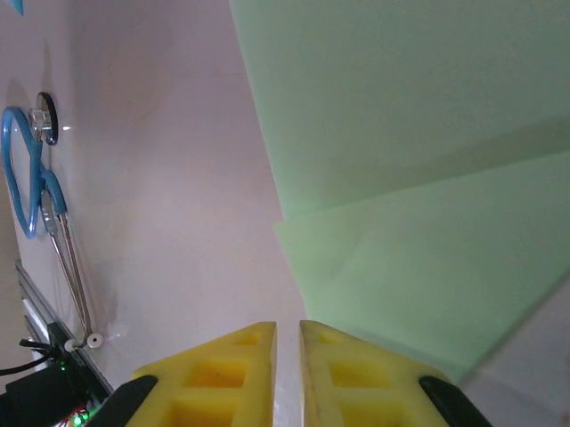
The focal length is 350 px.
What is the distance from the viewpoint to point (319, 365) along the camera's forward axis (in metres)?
0.068

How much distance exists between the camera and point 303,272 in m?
0.128

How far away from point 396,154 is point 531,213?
3.4cm

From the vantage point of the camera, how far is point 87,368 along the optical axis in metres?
0.385

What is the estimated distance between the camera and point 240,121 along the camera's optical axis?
0.137 m

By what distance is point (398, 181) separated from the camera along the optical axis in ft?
0.316

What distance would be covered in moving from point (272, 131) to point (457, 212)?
0.068 metres

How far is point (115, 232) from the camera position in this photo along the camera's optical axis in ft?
0.828

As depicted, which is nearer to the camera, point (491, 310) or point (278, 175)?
point (491, 310)

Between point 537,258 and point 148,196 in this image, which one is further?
point 148,196

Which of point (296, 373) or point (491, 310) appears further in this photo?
point (296, 373)

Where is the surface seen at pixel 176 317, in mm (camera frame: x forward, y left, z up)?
(207, 63, -62)

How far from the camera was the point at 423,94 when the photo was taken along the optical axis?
0.088 metres

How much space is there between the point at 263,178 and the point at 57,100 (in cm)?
25.3

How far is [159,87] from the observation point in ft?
0.572

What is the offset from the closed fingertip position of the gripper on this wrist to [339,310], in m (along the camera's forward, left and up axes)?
(0.025, -0.018, 0.001)

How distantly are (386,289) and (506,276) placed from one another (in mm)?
33

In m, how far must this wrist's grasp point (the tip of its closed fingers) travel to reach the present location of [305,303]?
0.037

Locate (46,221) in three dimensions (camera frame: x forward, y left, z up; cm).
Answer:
(35.6, 24.3, -0.9)

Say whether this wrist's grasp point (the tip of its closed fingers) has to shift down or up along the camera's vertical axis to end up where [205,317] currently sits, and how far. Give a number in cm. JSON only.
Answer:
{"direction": "down", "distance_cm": 2.1}

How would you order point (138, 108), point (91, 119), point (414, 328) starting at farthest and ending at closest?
point (91, 119) → point (138, 108) → point (414, 328)

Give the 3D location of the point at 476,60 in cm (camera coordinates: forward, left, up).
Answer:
(7.8, -4.4, 3.5)

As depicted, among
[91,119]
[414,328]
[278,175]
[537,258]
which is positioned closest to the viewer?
[537,258]

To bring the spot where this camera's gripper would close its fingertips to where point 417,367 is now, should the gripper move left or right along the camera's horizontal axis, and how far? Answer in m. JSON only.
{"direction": "right", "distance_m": 0.024}

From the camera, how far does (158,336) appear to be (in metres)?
0.231

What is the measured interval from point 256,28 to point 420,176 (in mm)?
78

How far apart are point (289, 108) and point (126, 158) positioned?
140 millimetres
